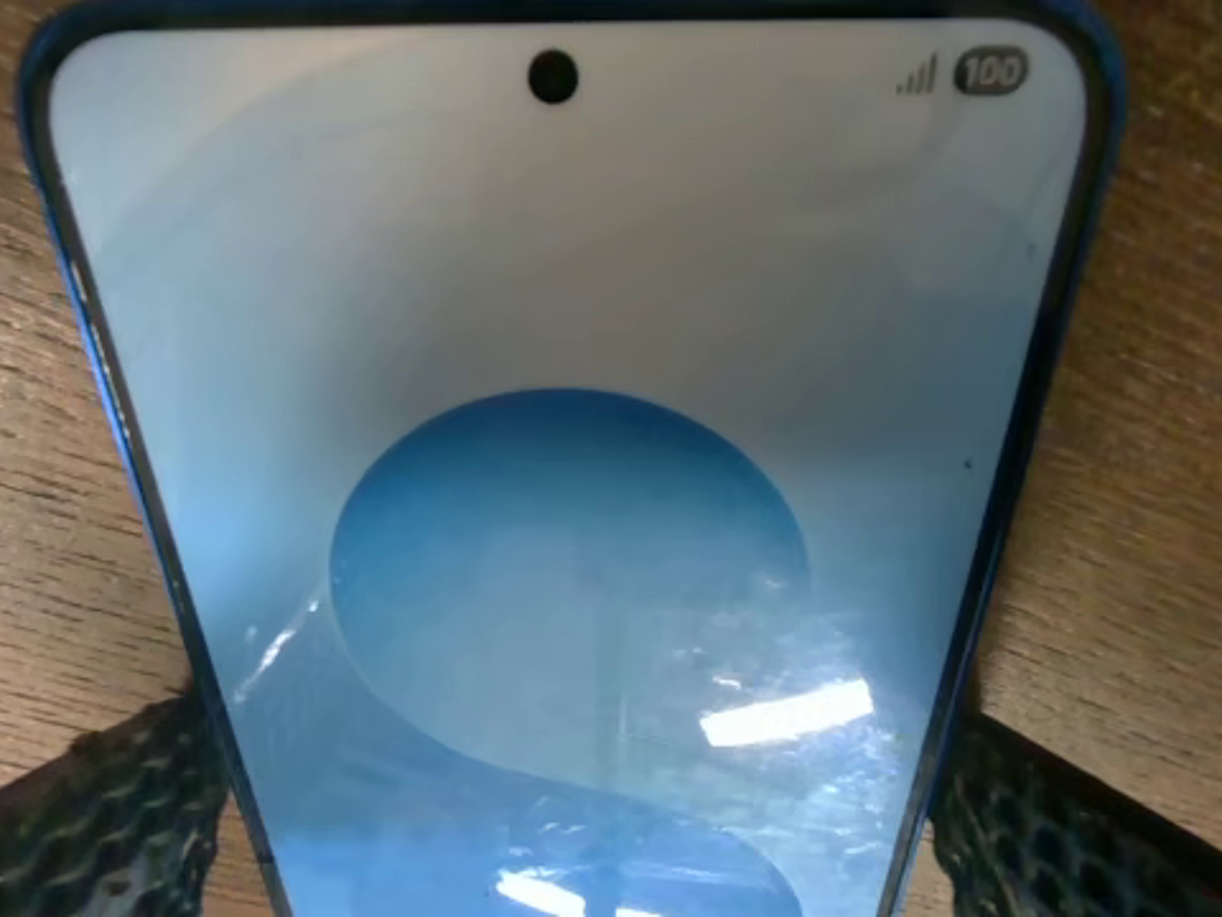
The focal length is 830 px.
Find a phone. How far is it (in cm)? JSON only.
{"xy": [571, 284], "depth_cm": 6.7}
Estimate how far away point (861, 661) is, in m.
0.08
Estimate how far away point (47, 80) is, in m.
0.06
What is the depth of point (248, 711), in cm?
8.8
